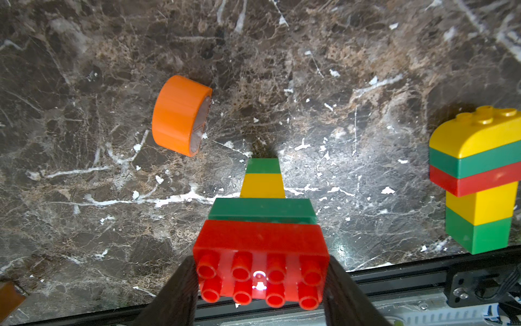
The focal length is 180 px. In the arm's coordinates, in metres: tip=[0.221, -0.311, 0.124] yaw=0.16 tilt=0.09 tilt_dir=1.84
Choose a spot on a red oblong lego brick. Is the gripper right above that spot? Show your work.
Red oblong lego brick: at (295, 242)
Going straight down, the gripper lands at: (258, 266)
Error right in the image: about 0.018 m
Error up in the image: about 0.016 m
Image right, in the arm's axes = (cos(yaw), sin(yaw)) = (cos(0.16), sin(0.16)) = (0.987, 0.159)
Image up, in the arm's axes = (-sin(yaw), cos(yaw)) = (-0.159, 0.987)
Move = error right * image right + error up * image up = 0.018 * (0.987, 0.159) + 0.016 * (-0.159, 0.987) = (0.015, 0.019) m
Goal = tip + move = (0.221, -0.311) + (0.015, 0.019) = (0.236, -0.292) m
Distance to move = sqrt(0.015^2 + 0.019^2) = 0.024 m
Lined up (within 0.02 m)? 0.024 >= 0.02, so no
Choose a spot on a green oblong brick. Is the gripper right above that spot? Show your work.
Green oblong brick: at (288, 211)
Going straight down, the gripper lands at: (258, 266)
Error right in the image: about 0.018 m
Error up in the image: about 0.018 m
Image right, in the arm's axes = (cos(yaw), sin(yaw)) = (cos(0.16), sin(0.16)) = (0.987, 0.159)
Image up, in the arm's axes = (-sin(yaw), cos(yaw)) = (-0.159, 0.987)
Move = error right * image right + error up * image up = 0.018 * (0.987, 0.159) + 0.018 * (-0.159, 0.987) = (0.015, 0.021) m
Goal = tip + move = (0.221, -0.311) + (0.015, 0.021) = (0.236, -0.290) m
Distance to move = sqrt(0.015^2 + 0.021^2) = 0.026 m
Lined up (within 0.02 m)? 0.026 >= 0.02, so no
